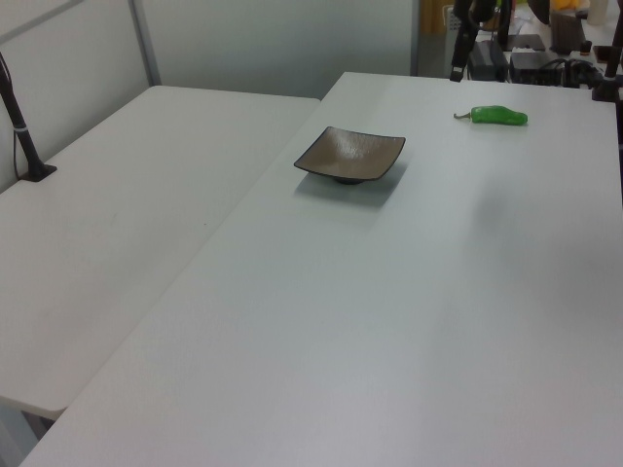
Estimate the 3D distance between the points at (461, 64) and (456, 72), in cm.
3.4
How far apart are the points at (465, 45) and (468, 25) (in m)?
0.036
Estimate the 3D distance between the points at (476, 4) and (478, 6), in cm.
0.5
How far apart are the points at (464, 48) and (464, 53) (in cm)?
0.9
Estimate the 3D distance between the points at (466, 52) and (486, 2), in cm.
8.9
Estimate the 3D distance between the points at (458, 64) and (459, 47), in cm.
3.4
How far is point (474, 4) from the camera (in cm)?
106.3
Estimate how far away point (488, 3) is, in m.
1.061
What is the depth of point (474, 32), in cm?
111.5
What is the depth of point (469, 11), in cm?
107.3
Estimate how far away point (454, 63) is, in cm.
111.3
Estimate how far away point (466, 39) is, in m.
1.079
